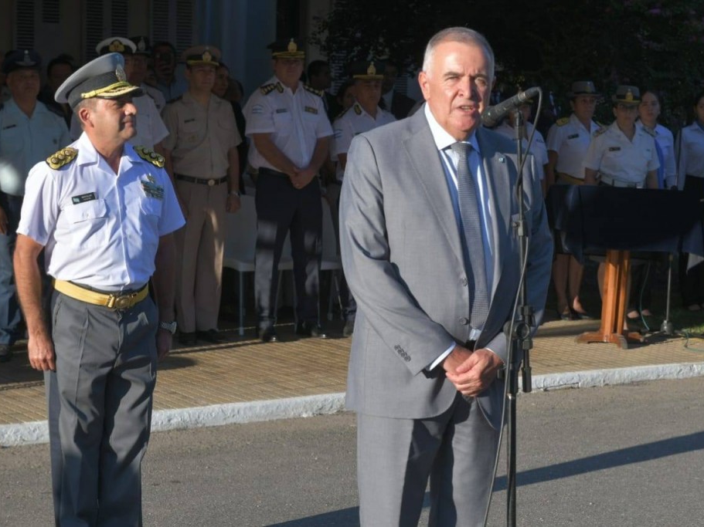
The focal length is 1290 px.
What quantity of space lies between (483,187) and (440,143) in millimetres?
192

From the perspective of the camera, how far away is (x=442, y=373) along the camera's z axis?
3.94m

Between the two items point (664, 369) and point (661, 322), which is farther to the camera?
point (661, 322)

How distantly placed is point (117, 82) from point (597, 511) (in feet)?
10.1

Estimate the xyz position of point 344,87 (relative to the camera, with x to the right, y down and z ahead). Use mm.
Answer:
(-74, -1682, 12352)

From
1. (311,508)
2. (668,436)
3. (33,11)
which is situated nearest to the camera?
(311,508)

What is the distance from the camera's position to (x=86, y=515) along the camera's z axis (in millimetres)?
5023

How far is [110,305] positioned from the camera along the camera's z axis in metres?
4.96

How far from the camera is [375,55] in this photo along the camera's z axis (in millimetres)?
14656

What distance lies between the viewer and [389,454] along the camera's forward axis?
399cm

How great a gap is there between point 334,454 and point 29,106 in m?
3.77

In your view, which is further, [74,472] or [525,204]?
[74,472]

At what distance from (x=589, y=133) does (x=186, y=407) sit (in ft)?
18.6

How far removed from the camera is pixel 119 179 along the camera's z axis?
503cm

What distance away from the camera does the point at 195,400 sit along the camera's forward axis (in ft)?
26.7

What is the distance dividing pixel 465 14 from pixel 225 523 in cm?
830

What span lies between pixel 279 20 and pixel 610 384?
321 inches

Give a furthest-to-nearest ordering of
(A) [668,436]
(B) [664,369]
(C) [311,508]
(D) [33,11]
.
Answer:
1. (D) [33,11]
2. (B) [664,369]
3. (A) [668,436]
4. (C) [311,508]

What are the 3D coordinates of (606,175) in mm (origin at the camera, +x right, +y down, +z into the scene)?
(2216, -768, 11274)

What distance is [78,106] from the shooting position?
16.4ft

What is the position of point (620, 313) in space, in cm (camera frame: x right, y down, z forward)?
(220, 41, 1063)

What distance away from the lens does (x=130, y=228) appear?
502 cm

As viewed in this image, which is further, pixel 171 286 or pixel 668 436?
pixel 668 436
